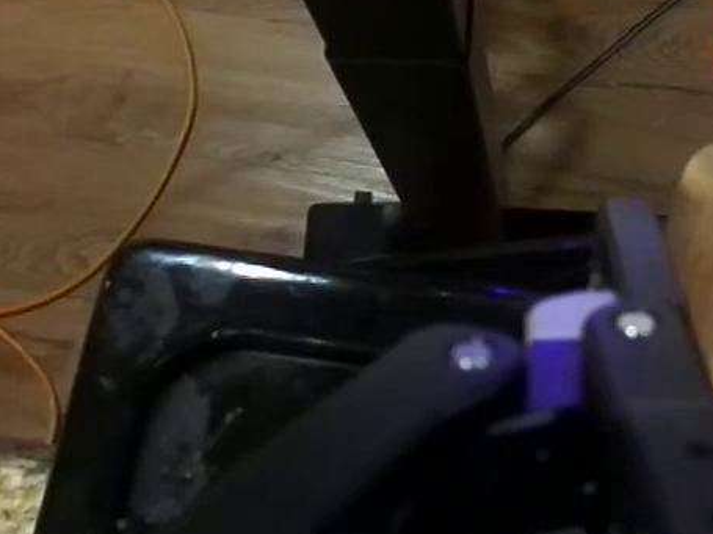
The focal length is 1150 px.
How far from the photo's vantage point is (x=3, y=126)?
1.389m

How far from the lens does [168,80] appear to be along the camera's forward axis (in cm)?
137.1

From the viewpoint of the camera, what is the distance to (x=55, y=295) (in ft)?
4.383

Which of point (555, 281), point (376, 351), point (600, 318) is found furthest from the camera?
point (555, 281)

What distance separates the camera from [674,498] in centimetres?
9.0

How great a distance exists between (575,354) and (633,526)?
3.1cm

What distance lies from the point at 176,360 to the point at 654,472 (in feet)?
0.811

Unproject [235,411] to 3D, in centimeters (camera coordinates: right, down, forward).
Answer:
(-3.2, 3.9, 32.9)

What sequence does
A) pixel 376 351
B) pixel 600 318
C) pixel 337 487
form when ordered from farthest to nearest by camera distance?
pixel 376 351 > pixel 600 318 > pixel 337 487

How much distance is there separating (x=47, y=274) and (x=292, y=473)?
1281 mm

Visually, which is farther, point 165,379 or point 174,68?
point 174,68

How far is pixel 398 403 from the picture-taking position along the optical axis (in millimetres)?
113

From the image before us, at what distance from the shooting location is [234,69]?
1.361 m

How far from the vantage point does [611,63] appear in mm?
1282

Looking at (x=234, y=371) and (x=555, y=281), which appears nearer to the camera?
(x=234, y=371)

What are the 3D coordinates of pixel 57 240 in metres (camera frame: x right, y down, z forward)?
(-0.328, -0.032, 1.349)

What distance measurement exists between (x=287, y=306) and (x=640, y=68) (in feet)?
3.394

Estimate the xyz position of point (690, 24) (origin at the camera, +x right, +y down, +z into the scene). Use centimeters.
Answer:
(38.5, -28.1, 127.7)

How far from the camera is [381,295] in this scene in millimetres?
326

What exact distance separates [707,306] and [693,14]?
1216 millimetres

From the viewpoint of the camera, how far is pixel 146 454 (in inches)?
12.98

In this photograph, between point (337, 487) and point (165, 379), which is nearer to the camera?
point (337, 487)

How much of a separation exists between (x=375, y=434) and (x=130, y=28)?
134.5 cm
